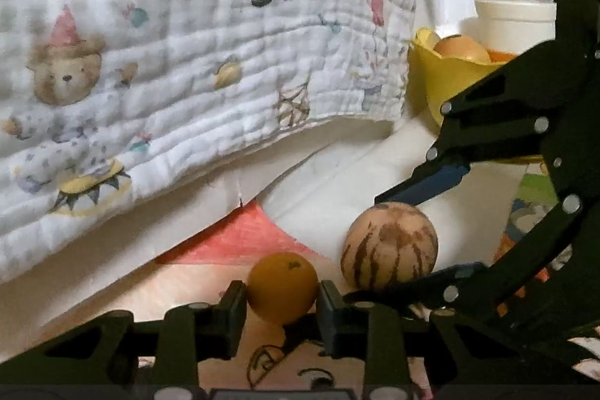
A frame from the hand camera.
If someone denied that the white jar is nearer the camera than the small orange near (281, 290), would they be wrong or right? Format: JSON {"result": "right"}
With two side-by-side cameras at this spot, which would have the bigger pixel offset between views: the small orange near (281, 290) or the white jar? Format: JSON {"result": "the small orange"}
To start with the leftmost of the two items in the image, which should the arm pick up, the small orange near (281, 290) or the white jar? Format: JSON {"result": "the small orange"}
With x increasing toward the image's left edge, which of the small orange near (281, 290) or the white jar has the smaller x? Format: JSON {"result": "the white jar"}
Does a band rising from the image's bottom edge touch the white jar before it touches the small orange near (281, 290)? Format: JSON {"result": "no"}
